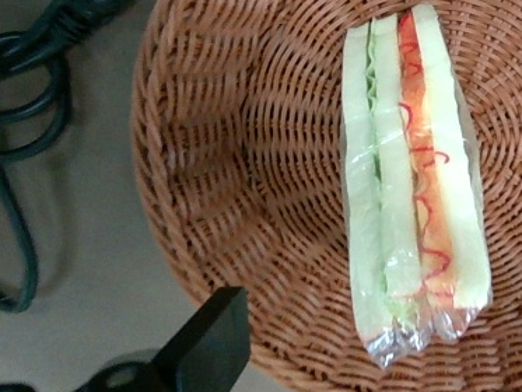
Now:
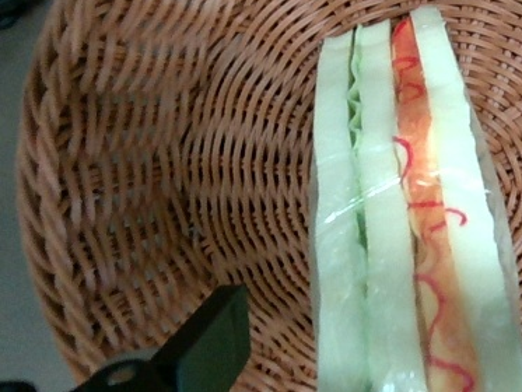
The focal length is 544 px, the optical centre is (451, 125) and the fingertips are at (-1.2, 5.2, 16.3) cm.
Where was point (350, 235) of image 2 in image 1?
[369, 170]
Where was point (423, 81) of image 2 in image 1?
[420, 62]
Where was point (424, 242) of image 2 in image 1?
[420, 175]
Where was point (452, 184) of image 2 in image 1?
[440, 134]
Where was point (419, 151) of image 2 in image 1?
[416, 112]
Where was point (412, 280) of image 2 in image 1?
[411, 199]
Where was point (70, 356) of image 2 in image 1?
[172, 262]
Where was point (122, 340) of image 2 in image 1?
[207, 253]
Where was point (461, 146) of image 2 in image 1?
[447, 108]
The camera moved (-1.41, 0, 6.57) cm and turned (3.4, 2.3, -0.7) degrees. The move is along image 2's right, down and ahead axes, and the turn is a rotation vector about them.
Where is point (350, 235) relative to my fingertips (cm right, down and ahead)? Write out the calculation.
In image 1: (369, 170)
Lens distortion: small
With the camera's turn undone = (369, 170) rotated by (-3.4, -2.3, 0.7) degrees = (345, 202)
Parallax in y = 202 - 235 = -33 px
Pixels from centre = 202 - 125 = 77 px
Depth = (focal length * move down - pixels from centre * move ahead) / parallax = (544 * 0 - 77 * 6.57) / (-33) = (0 - 505.89) / (-33) = -505.89 / (-33) = 15.3 cm
Right of the camera = (x - centre x) * depth / focal length = (350 - 451) * 15.3 / 544 = -2.8 cm
Down from the camera = (y - centre y) * depth / focal length = (235 - 125) * 15.3 / 544 = 3.1 cm
Offset = (right, down, depth) - fingertips = (-2.8, 3.1, 15.3) - (-1.2, 5.2, 16.3) = (-1.6, -2.1, -1.0) cm
Between the fingers? no
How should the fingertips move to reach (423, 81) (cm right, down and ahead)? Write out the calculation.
In image 1: (420, 62)
Lens distortion: small
With the camera's turn undone = (420, 62) rotated by (-3.4, -2.3, 0.7) degrees = (399, 94)
Parallax in x = 399 - 423 = -24 px
Pixels from centre = 399 - 451 = -52 px
Depth = (focal length * move right - pixels from centre * move ahead) / parallax = (544 * (-1.41) - (-52) * 6.57) / (-24) = (-767.04 - (-341.64)) / (-24) = -425.4 / (-24) = 17.7 cm
Right of the camera = (x - centre x) * depth / focal length = (423 - 451) * 17.7 / 544 = -0.9 cm
Down from the camera = (y - centre y) * depth / focal length = (81 - 125) * 17.7 / 544 = -1.4 cm
Offset = (right, down, depth) - fingertips = (-0.9, -1.4, 17.7) - (-1.2, 5.2, 16.3) = (0.3, -6.6, 1.4) cm
Between the fingers? no
